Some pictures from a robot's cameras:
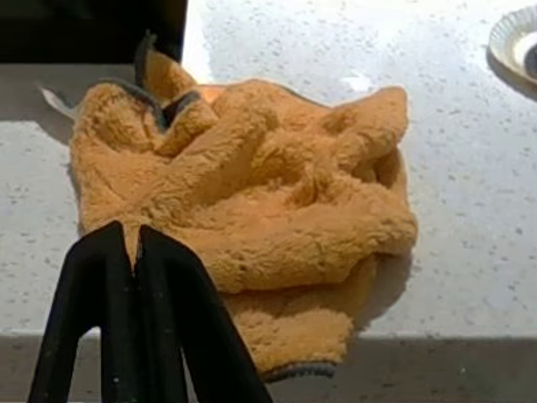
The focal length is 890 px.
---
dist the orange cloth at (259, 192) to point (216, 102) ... 6.3 cm
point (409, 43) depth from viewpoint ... 55.2 cm
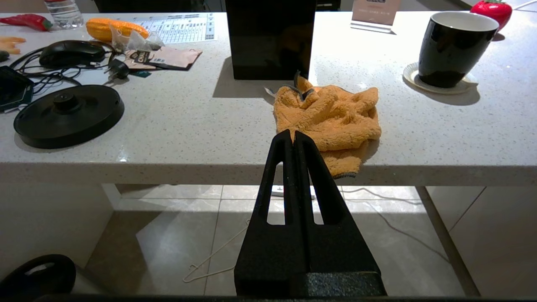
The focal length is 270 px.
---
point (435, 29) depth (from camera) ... 41.7 cm
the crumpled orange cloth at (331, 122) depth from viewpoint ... 37.1 cm
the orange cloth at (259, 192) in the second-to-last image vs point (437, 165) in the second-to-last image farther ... point (437, 165) in the second-to-last image
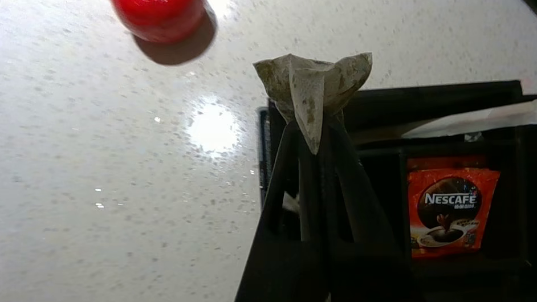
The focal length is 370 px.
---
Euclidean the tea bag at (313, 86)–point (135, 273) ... 24.3 cm
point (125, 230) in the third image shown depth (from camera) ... 30.1 cm
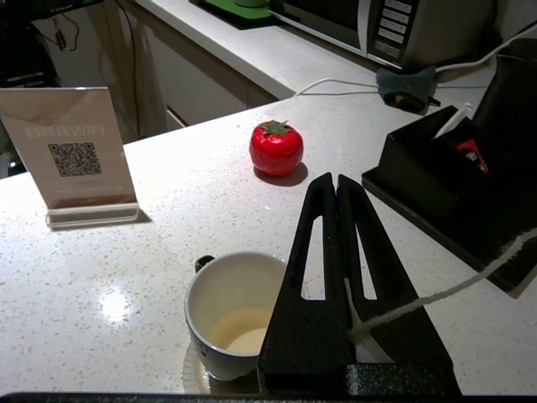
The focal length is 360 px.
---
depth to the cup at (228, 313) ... 32.9 cm
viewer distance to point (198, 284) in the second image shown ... 113.3 cm
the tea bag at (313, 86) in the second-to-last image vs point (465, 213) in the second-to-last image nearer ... the tea bag at (313, 86) in the second-to-last image
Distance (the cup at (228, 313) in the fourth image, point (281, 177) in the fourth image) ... 25.3 cm
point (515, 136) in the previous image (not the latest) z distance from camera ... 22.4 cm
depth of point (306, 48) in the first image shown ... 53.3 cm
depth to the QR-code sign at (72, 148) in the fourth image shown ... 41.2 cm
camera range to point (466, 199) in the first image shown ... 43.1 cm
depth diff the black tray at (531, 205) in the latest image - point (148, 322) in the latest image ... 12.2 cm
